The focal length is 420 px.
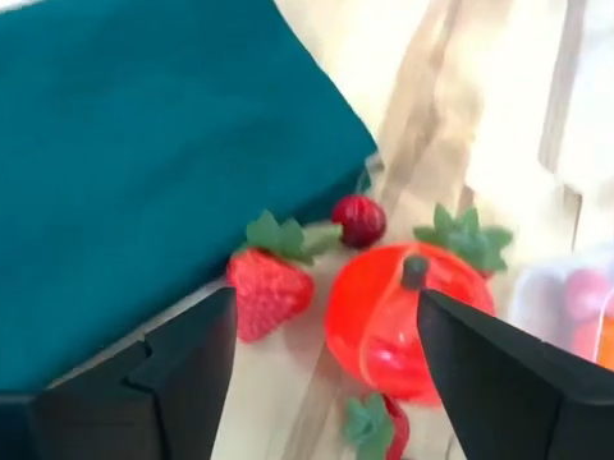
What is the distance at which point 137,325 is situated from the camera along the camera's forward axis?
0.137 meters

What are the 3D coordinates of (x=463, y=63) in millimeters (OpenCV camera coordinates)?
(91, -97, 245)

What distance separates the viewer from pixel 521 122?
0.255 m

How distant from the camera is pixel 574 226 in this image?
0.255m

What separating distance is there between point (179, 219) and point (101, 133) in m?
0.041

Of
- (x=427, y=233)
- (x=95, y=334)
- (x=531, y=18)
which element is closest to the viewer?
(x=95, y=334)

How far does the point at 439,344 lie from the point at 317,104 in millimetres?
118

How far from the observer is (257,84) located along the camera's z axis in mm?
171

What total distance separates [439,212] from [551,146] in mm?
130

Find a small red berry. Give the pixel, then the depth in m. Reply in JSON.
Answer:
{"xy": [361, 219], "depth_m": 0.170}

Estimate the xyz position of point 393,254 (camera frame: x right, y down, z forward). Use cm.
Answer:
(3.1, 0.9, 15.0)

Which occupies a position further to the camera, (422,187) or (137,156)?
(422,187)

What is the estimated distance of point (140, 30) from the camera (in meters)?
0.156

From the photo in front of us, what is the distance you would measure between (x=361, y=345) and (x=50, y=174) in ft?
0.385

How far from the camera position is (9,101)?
13.4 centimetres

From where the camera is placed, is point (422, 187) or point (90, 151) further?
point (422, 187)

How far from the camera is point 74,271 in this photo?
129 millimetres

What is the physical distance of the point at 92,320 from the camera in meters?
0.126

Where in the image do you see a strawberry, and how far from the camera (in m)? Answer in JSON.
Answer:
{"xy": [266, 293], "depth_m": 0.139}
